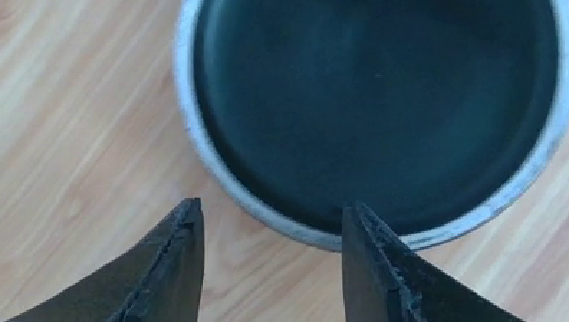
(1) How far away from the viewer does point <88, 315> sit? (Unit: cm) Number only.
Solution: 8.1
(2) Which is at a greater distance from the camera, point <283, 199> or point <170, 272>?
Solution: point <283, 199>
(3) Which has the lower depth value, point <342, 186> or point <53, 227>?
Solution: point <342, 186>
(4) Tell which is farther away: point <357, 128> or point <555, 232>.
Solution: point <555, 232>
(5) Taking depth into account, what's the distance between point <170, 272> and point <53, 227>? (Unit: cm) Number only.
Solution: 20.2
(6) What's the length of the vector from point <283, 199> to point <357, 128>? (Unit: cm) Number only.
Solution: 2.7
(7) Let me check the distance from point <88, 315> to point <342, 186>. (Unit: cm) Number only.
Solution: 9.2
